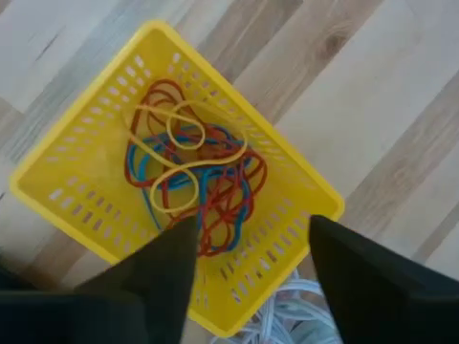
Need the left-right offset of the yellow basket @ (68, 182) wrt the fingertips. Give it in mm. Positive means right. -107
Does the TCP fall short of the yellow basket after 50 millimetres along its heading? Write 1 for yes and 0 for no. 1
